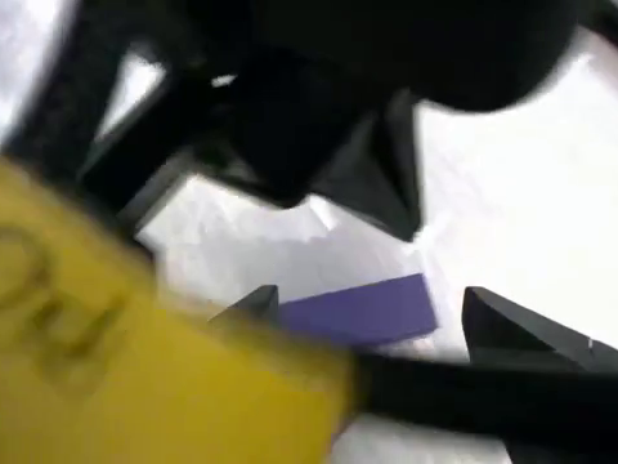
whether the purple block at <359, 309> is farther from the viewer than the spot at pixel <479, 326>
Yes
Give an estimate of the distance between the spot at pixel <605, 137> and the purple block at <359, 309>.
About 156 millimetres
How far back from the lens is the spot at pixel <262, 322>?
About 88 millimetres
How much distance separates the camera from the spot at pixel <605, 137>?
About 210 millimetres
